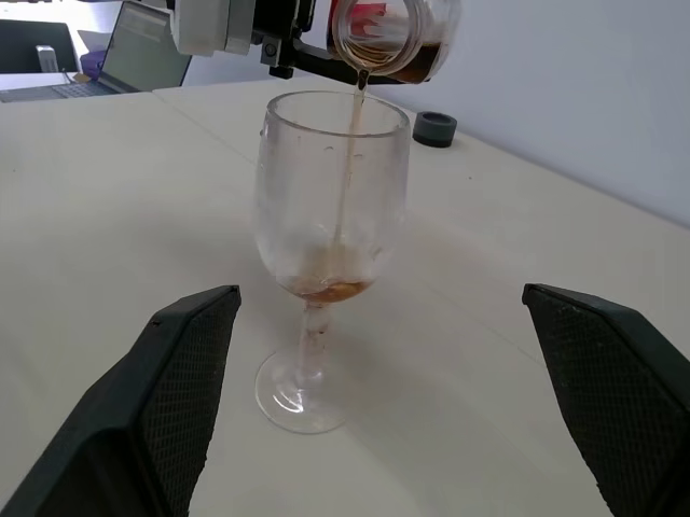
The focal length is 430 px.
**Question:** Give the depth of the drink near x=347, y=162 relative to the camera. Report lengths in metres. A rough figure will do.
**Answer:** 0.15 metres

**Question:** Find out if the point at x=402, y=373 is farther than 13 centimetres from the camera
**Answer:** yes

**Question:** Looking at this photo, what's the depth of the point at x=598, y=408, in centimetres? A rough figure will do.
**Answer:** 7 centimetres

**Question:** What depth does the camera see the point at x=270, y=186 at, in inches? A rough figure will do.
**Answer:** 7 inches

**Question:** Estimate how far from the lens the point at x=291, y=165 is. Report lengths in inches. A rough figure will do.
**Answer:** 6 inches

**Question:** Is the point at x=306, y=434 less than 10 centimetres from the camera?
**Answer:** no

